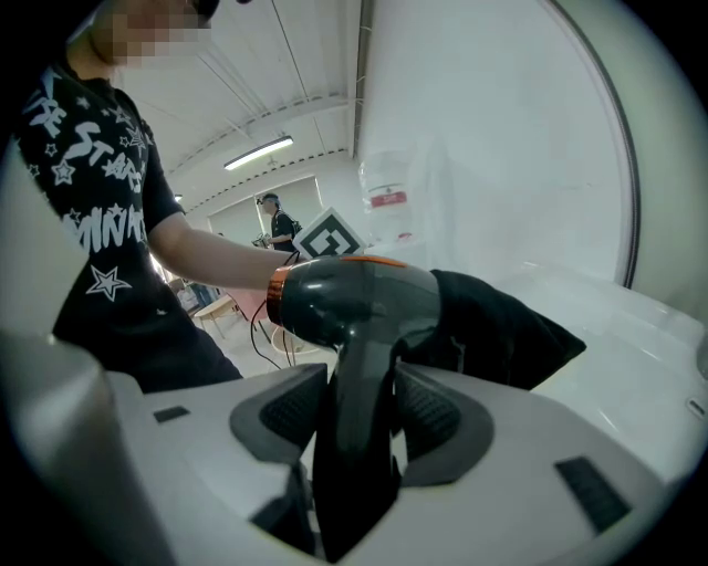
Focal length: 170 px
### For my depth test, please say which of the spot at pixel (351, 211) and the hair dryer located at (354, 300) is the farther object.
the spot at pixel (351, 211)

